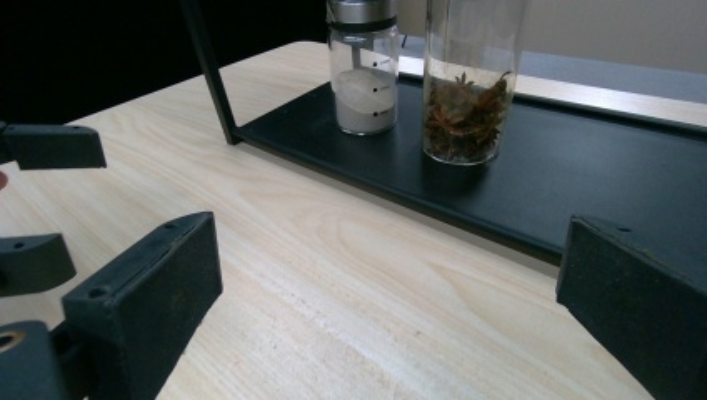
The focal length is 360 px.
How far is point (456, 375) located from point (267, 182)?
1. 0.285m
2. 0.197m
2
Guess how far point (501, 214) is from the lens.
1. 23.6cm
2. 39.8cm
1
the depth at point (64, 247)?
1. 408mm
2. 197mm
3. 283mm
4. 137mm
4
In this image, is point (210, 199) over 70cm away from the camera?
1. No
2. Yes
1
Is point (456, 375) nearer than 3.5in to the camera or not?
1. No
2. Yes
1
